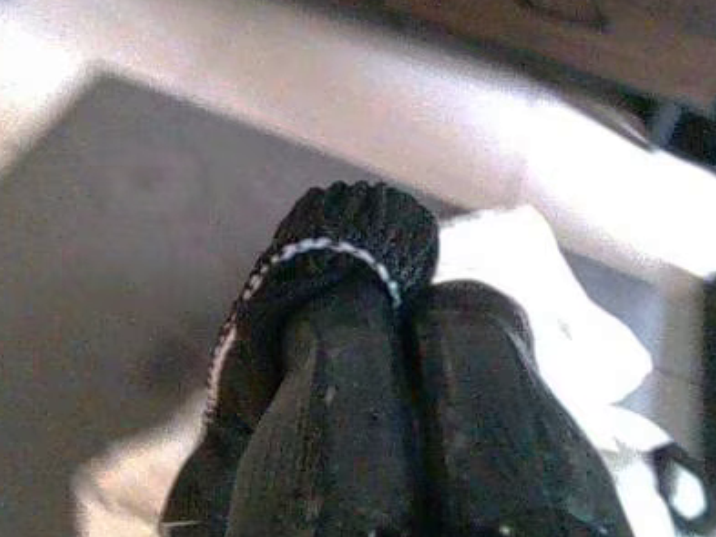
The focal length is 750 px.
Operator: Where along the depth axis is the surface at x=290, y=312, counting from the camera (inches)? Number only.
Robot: 3.5
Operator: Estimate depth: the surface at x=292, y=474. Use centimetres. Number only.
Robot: 6.2
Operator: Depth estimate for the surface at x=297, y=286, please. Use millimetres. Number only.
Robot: 89
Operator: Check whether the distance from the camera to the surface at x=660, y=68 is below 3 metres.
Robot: Yes.
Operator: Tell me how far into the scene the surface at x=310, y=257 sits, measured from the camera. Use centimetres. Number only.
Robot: 9.2
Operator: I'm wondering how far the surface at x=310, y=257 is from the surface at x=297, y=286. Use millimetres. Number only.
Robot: 5
